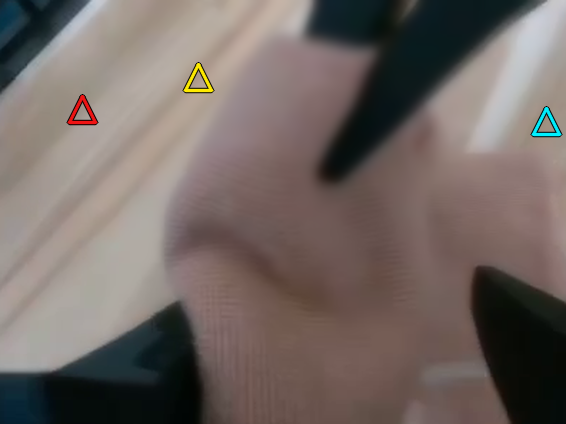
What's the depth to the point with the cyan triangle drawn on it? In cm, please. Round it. 20 cm
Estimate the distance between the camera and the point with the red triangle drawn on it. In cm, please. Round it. 20 cm
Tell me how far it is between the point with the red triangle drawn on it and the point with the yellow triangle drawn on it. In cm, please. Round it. 5 cm
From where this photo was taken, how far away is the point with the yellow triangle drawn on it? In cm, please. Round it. 21 cm
